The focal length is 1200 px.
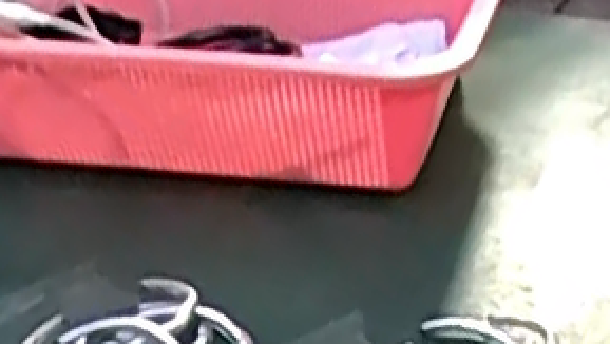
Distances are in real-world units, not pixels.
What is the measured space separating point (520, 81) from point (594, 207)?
0.276 feet

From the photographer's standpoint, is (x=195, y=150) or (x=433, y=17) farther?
(x=433, y=17)

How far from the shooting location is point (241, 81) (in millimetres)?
544

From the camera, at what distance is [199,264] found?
53.0 cm

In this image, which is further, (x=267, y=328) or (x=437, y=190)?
(x=437, y=190)

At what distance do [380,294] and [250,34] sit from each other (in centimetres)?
23.8

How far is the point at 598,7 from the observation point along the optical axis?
72.85 inches

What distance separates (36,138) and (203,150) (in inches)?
3.37

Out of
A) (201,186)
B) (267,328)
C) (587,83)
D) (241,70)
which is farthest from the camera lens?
(587,83)

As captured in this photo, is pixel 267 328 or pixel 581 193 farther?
pixel 581 193

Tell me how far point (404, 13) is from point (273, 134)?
165 mm

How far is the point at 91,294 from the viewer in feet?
1.707

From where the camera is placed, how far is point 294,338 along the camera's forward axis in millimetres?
488

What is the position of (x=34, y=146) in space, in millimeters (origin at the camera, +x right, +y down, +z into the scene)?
(-133, -13, 610)

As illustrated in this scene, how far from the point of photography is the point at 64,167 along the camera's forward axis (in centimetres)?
62.4

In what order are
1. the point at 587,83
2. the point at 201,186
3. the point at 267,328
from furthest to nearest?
1. the point at 587,83
2. the point at 201,186
3. the point at 267,328

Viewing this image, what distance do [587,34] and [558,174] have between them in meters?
0.106

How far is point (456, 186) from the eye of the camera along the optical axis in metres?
0.584

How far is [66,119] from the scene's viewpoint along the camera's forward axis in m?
0.593

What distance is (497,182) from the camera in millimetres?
581

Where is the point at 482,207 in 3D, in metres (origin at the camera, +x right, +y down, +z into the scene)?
(0.085, 0.017, 0.573)

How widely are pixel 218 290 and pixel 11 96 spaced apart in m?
0.157

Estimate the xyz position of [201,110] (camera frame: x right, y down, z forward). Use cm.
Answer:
(-4.8, -2.9, 56.5)
